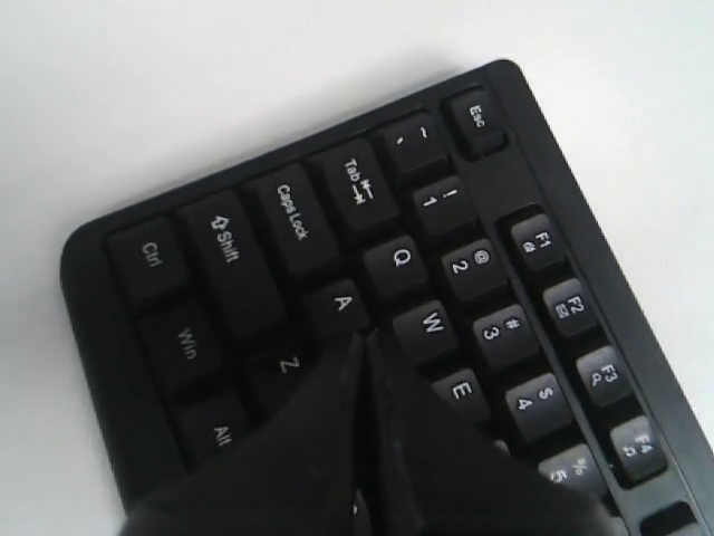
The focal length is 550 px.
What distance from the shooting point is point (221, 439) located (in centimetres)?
13.6

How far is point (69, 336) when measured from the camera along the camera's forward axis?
15.4cm

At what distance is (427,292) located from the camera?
14.5 cm

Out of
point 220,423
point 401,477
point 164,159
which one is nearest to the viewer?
point 401,477

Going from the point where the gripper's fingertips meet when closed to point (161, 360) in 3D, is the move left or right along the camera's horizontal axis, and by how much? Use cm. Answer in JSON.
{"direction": "left", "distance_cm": 5.1}

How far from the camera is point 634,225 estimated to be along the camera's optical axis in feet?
0.57

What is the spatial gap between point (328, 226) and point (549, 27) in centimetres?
10.4

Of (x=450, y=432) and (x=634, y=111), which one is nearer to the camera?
(x=450, y=432)

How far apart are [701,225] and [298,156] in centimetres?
12.8

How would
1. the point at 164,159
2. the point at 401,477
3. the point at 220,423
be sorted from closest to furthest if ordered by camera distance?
1. the point at 401,477
2. the point at 220,423
3. the point at 164,159

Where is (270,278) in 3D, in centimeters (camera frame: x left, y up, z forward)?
(2.2, -0.9, 14.2)

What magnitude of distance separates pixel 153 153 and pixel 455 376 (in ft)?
0.35

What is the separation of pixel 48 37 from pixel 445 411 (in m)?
0.16

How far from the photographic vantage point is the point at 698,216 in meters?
0.17

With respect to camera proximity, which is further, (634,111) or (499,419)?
(634,111)

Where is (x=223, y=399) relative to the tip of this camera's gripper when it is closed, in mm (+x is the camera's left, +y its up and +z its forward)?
(34, -4, 17)

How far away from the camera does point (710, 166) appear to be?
0.584ft

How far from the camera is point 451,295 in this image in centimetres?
14.4

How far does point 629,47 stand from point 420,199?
3.84 inches

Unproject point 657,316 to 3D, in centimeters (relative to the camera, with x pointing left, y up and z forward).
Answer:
(-9.2, -2.2, 17.0)

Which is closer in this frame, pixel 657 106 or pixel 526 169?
pixel 526 169

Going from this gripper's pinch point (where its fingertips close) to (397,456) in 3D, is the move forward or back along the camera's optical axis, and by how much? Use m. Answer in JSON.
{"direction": "back", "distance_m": 0.053}

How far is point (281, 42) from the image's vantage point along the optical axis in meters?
0.17

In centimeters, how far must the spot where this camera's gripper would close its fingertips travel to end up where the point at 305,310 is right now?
3.1

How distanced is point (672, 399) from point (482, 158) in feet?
0.26

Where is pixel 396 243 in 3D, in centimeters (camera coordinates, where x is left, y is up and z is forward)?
(-1.1, 0.0, 14.5)

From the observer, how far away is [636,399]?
143mm
